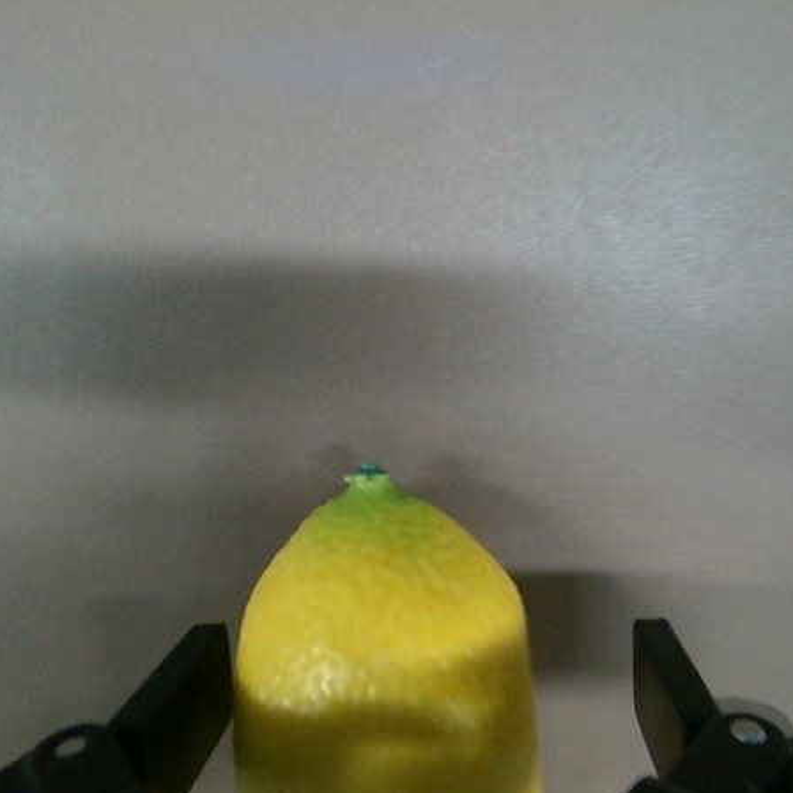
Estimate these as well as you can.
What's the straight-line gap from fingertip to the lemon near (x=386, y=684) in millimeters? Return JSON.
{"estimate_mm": 52}

